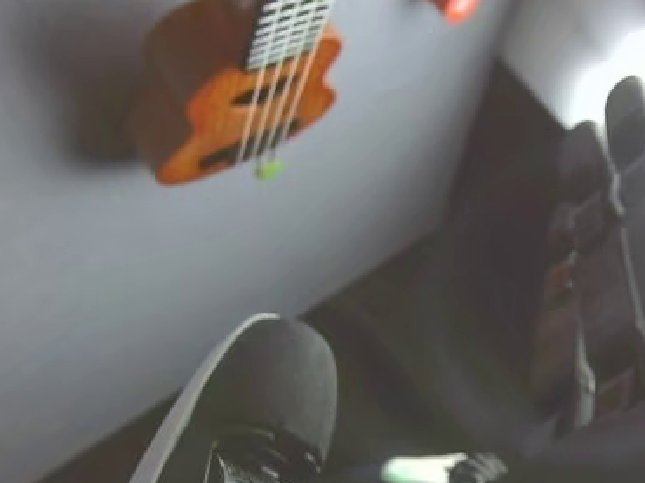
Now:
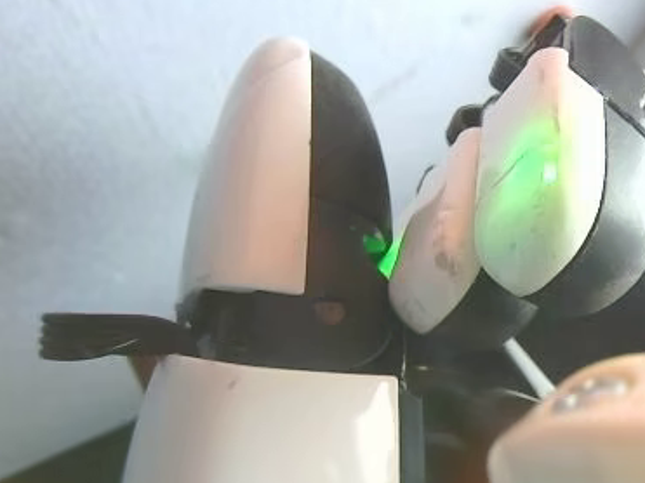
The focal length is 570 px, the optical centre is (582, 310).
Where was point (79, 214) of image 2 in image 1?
[52, 197]
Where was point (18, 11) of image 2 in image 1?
out of view
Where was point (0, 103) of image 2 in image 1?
out of view
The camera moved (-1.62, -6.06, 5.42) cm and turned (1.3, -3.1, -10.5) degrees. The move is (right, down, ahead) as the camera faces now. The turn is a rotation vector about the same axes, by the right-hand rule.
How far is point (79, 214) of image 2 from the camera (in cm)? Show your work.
In image 1: (52, 197)
Lens distortion: too large to triangulate
Estimated depth ≈ 27.6 cm
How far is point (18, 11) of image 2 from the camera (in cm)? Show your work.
In image 1: out of view, so can't triangulate
Estimated depth ≈ 17.7 cm
